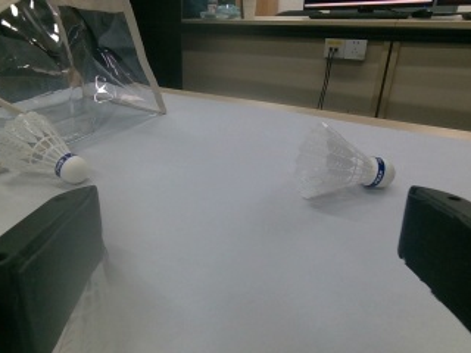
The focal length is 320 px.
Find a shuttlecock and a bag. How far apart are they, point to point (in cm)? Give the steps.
Shuttlecock: pixel (33, 150), depth ≈ 29.1 cm
Bag: pixel (12, 56), depth ≈ 29.9 cm
Offset in the image plane ≈ 9.3 cm
Depth offset = 29.9 − 29.1 = 0.8 cm
Straight-line distance = √(offset in the image plane² + depth offset²) = √(9.3² + 0.8²) = 9.3 cm
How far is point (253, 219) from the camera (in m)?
0.243
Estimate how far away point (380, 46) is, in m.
1.300
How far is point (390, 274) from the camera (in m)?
0.192
